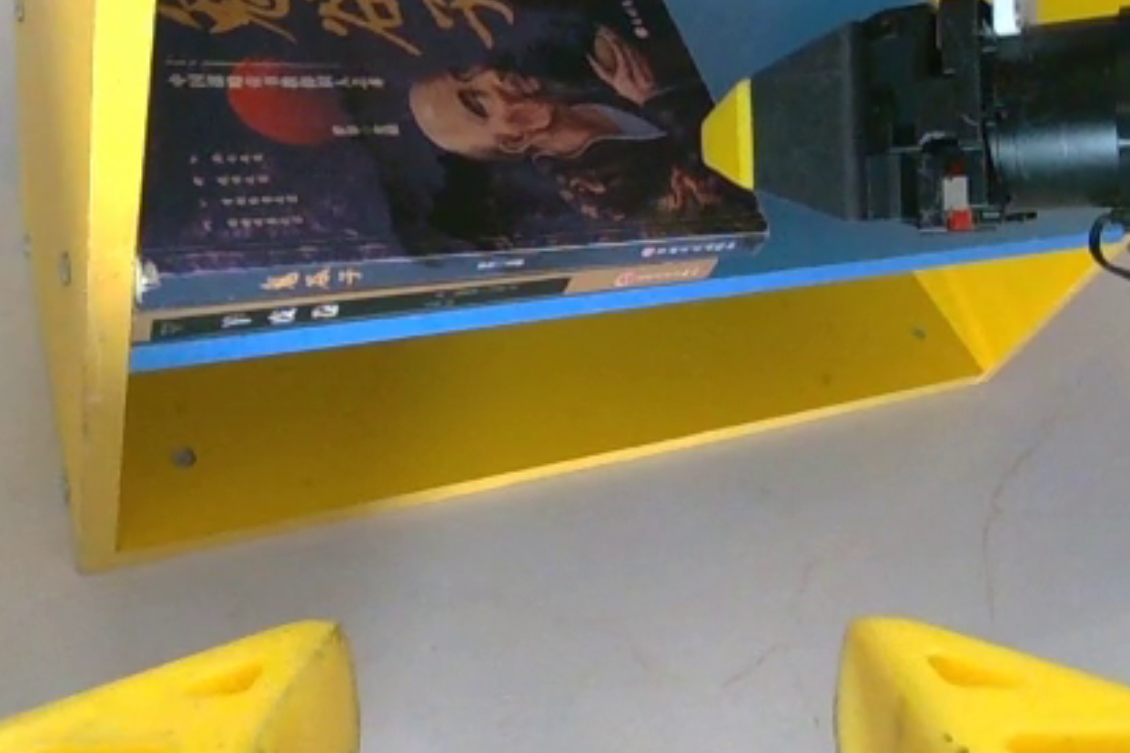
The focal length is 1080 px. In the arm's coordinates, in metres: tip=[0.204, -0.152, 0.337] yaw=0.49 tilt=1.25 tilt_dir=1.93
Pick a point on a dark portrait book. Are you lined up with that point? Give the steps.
Dark portrait book: at (421, 99)
Going straight down, the gripper lands: below the image
Gap right in the image ~ -0.009 m
Gap up in the image ~ 0.252 m
Image right, in the arm's axes = (cos(yaw), sin(yaw)) = (cos(0.49), sin(0.49)) = (0.882, 0.471)
Image up, in the arm's axes = (-sin(yaw), cos(yaw)) = (-0.471, 0.882)
Move = gap right * image right + gap up * image up = -0.009 * (0.882, 0.471) + 0.252 * (-0.471, 0.882) = (-0.127, 0.218) m
New position = tip + move = (0.204, -0.152) + (-0.127, 0.218) = (0.077, 0.066) m
Length of the move = sqrt((-0.127)**2 + 0.218**2) = 0.252 m
Lined up (within 0.02 m)? 0.252 >= 0.02, so no
